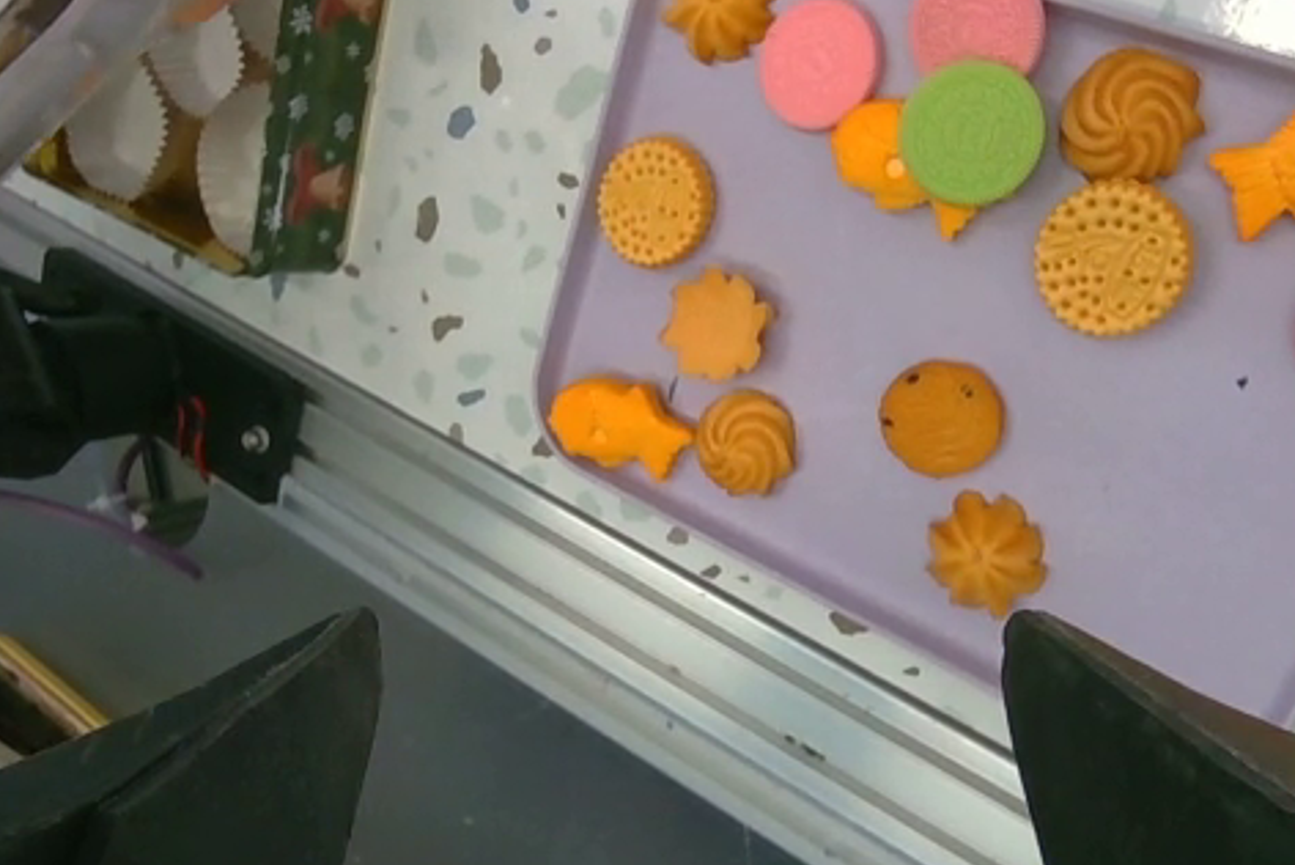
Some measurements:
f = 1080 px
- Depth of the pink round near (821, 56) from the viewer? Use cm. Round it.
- 37 centimeters
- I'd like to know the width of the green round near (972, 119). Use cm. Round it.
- 4 centimeters
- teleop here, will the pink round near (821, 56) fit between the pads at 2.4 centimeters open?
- nope
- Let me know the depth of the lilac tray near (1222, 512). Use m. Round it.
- 0.34 meters
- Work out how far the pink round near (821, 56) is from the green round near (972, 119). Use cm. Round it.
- 6 centimeters
